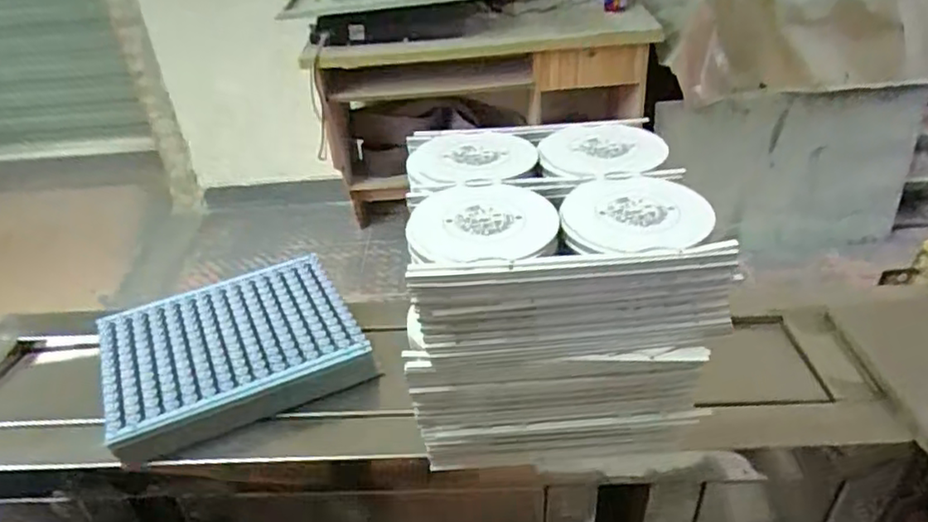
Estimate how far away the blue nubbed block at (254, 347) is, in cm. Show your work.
Opposite edges: (104, 430), (369, 341)
Physical span ≈ 18.1 cm
Apparent span = sqrt((369 - 104)^2 + (430 - 341)^2) = 280 px
Focal length ≈ 660 px
Distance from the camera = focal length * physical span / apparent span = 660 * 18.1 / 280 = 42.7 cm
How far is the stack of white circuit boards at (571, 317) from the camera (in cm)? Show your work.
Opposite edges: (573, 124), (573, 457)
Physical span ≈ 18.0 cm
Apparent span = 457 - 124 = 333 px
Distance from the camera = focal length * physical span / apparent span = 660 * 18.0 / 333 = 35.7 cm
